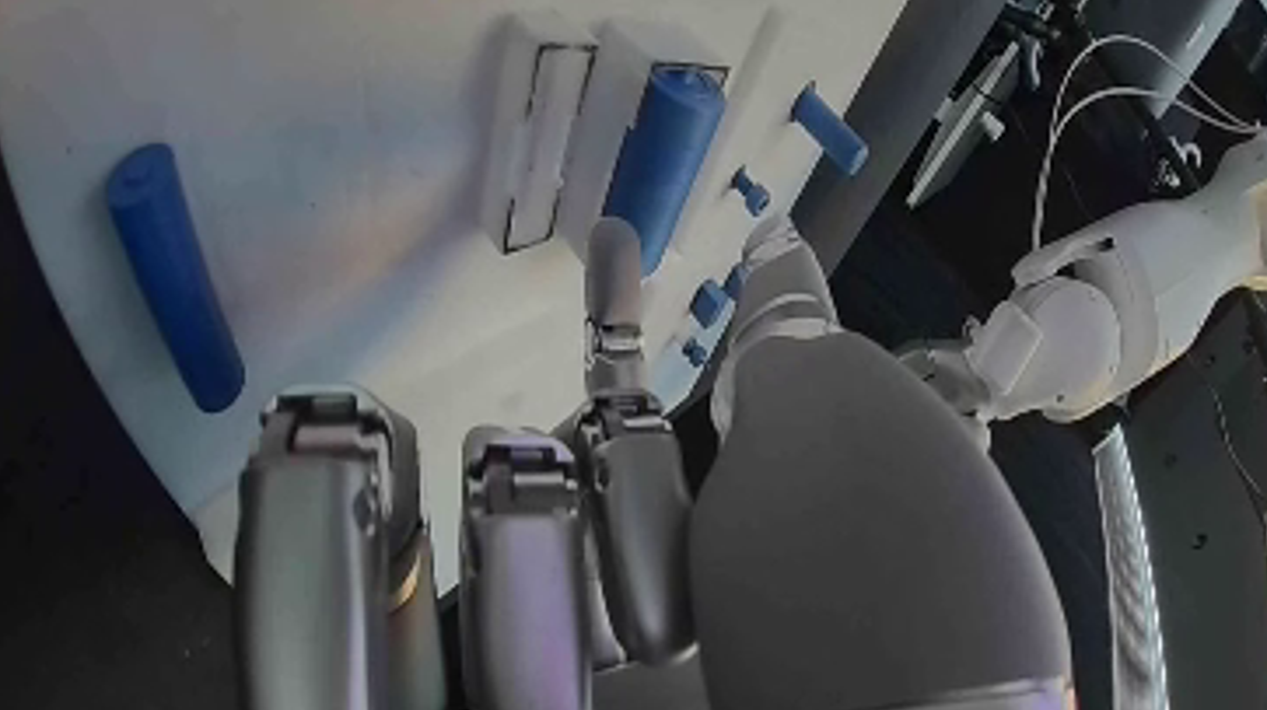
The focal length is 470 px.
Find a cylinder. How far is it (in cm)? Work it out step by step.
Location: (656, 162)
Edges: (624, 147), (696, 176)
Span in the image = sqrt((696 - 624)^2 + (176 - 147)^2) = 78 px
Actual span: about 2.4 cm
Distance from the camera = focal length * actual span / span in the image = 470 * 2.4 / 78 = 14.5 cm
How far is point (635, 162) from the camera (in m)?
0.138
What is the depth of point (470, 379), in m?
0.181
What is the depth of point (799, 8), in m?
0.182
